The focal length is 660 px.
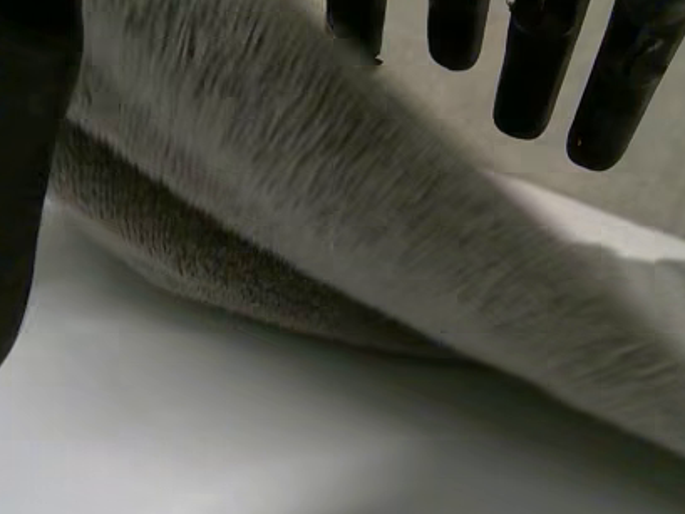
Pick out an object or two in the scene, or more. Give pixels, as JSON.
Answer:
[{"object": "towel", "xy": [468, 240]}]

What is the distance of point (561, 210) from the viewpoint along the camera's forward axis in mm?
638

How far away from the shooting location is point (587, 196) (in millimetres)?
669

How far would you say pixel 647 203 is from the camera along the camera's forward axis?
63.2cm

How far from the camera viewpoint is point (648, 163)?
62.6 cm

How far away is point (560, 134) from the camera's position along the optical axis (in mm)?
680

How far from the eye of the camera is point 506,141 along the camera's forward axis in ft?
2.367

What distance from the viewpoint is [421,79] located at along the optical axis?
0.783 meters
